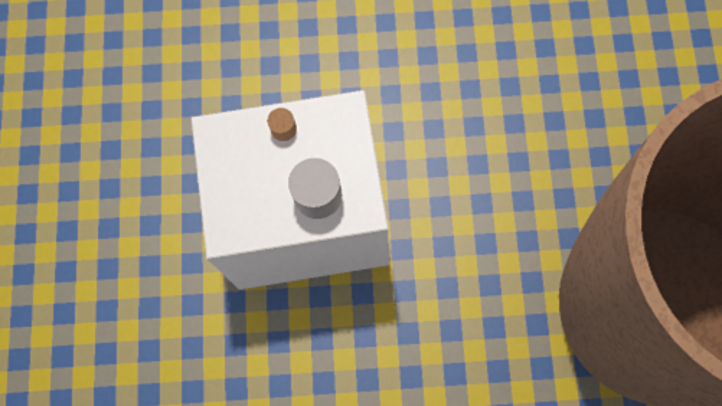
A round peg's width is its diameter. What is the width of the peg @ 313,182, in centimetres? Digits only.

2

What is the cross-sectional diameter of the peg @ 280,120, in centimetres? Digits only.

1

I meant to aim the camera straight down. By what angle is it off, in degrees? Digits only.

16

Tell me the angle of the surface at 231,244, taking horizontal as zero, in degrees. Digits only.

0

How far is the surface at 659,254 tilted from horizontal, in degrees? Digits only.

0

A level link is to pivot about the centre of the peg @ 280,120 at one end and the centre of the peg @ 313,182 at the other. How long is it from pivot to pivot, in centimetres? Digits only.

3

